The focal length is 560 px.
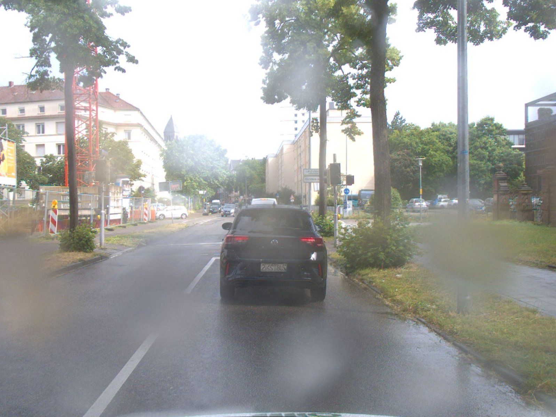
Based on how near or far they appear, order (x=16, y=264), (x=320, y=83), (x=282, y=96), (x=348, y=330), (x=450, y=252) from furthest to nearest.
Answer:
1. (x=282, y=96)
2. (x=320, y=83)
3. (x=450, y=252)
4. (x=16, y=264)
5. (x=348, y=330)

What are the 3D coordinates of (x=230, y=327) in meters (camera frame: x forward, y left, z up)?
(8.49, 0.72, -1.72)

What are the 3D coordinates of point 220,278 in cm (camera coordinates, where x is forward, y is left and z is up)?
(855, 88, -102)

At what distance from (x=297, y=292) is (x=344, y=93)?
1786 cm

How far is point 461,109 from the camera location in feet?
26.0

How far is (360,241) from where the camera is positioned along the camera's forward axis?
1300 cm

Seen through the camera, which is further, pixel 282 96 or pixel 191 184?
pixel 191 184

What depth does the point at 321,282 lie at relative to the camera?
341 inches

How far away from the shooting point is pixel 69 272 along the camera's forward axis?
13998 millimetres

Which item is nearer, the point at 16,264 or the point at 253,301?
the point at 253,301

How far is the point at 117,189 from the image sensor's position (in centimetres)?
4395

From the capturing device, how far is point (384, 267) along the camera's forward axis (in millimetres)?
12840

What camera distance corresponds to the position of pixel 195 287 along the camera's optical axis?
34.5ft

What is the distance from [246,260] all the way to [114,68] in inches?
294

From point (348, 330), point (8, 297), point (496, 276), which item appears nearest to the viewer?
point (348, 330)

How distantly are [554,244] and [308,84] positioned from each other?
41.2ft

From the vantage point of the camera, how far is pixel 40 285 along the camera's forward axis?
11488mm

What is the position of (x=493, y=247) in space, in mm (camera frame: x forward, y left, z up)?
(16480, -6282, -1077)

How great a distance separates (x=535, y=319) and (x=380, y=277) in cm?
442

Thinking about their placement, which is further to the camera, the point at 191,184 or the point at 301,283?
the point at 191,184

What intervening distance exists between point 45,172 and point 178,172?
1821cm

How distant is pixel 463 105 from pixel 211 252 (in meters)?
4.22

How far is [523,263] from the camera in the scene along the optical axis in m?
13.3
